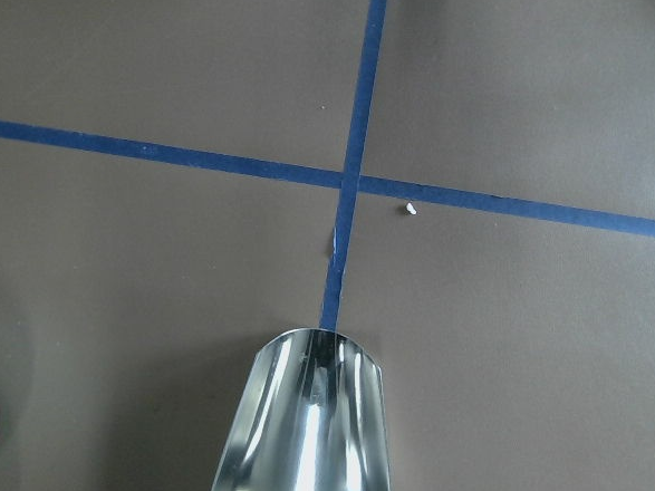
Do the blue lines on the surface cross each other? Yes, they cross.
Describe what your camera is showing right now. A shiny, curved, silvery scoop-like piece points over a flat grey-brown surface marked with two crossing blue lines, with a tiny white speck near the crossing.
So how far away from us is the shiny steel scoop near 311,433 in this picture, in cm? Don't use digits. twenty-eight centimetres
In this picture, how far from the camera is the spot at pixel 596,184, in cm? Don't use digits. thirty-one centimetres
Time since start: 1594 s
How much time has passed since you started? 1594 seconds have passed since the start.
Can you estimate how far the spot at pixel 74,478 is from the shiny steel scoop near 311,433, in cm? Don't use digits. fifteen centimetres
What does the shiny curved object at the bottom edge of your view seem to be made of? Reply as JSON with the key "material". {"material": "metal"}
